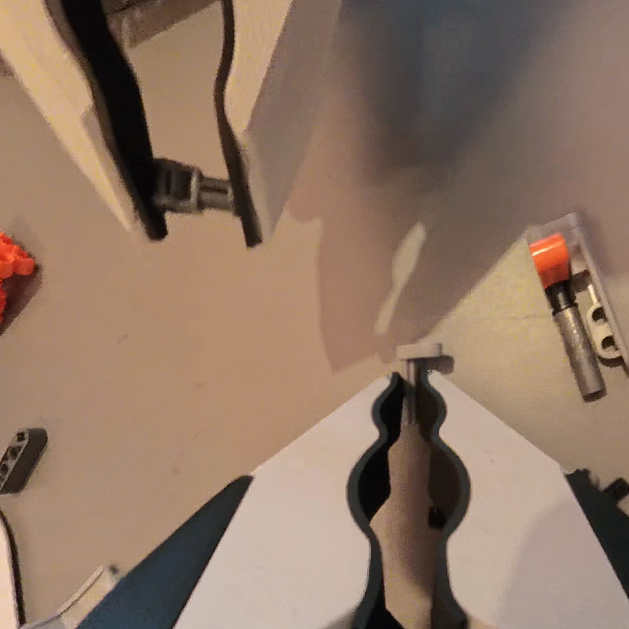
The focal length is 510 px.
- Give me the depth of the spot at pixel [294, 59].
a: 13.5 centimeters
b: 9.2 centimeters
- b
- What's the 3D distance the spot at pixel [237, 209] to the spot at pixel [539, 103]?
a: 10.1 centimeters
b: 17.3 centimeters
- a
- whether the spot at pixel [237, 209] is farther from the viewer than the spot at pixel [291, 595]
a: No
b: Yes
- b
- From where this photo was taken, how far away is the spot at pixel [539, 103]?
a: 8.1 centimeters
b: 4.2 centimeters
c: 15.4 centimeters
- c
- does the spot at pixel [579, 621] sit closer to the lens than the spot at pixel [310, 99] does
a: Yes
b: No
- a
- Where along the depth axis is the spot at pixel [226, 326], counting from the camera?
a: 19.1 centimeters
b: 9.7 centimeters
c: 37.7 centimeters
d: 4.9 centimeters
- a
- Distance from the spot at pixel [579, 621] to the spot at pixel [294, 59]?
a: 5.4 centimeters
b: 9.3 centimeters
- b
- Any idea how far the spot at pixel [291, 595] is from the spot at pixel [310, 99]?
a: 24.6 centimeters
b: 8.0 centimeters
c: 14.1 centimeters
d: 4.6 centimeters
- b
